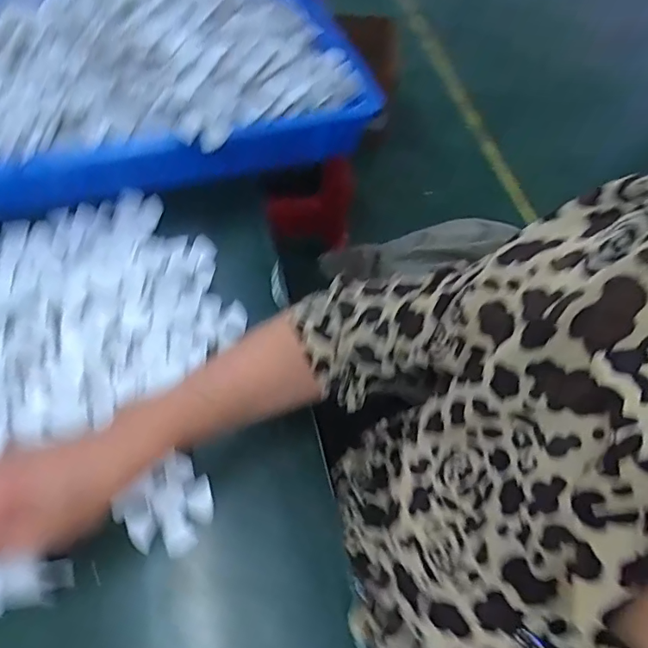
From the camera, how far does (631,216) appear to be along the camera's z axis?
0.773 ft

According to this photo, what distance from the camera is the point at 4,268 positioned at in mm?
483

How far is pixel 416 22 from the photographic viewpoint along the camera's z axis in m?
2.085

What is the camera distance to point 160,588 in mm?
362

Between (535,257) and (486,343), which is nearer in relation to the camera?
(535,257)

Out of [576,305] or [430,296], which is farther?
[430,296]

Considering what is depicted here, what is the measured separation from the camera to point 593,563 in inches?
8.03

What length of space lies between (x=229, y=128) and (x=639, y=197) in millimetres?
437

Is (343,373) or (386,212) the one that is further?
(386,212)

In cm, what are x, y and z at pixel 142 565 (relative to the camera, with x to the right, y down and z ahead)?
(-14.8, 19.8, 36.6)

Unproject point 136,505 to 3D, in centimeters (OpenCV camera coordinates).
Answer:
(-15.7, 15.2, 37.9)

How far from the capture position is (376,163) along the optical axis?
1.539m

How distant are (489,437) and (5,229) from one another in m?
0.540

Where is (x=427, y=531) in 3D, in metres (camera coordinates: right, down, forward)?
(0.061, 0.124, 0.284)

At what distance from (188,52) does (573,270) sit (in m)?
0.521

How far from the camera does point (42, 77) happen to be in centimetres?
55.4

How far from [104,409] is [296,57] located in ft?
1.668

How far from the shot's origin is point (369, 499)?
43.7cm

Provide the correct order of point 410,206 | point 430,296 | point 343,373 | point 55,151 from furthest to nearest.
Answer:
point 410,206 > point 55,151 > point 343,373 > point 430,296

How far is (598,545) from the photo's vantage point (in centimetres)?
20.3

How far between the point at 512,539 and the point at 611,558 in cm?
5.0

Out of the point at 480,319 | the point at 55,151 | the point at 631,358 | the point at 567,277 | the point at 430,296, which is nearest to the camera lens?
the point at 631,358

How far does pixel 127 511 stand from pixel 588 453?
0.333 metres
